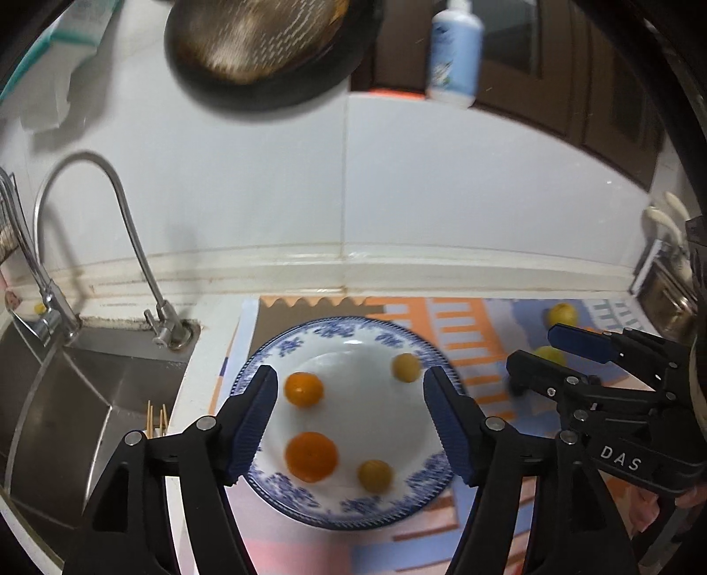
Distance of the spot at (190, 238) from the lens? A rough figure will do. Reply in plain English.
The estimated depth of the spot at (190, 238) from the camera is 31 centimeters.
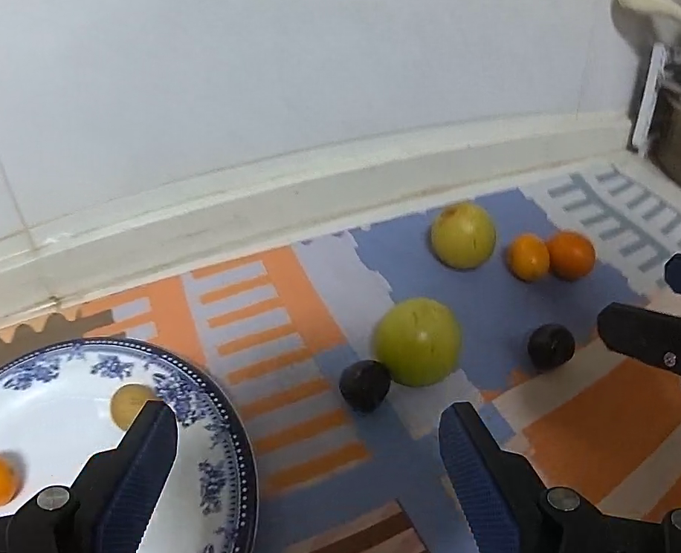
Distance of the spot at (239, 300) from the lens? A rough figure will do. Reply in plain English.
The estimated depth of the spot at (239, 300) from the camera is 31 centimeters.
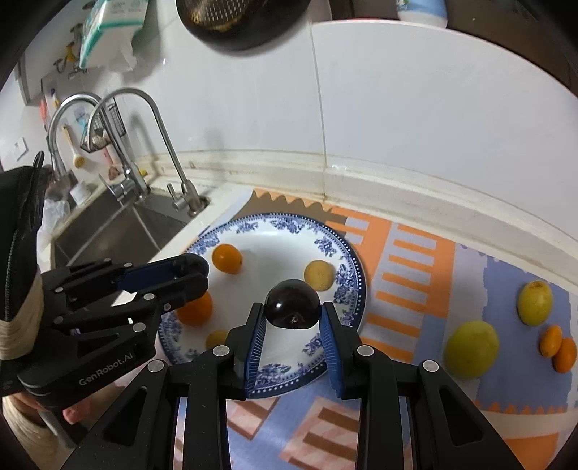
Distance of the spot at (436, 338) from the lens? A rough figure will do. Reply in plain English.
The estimated depth of the spot at (436, 338) from the camera is 16 centimeters.
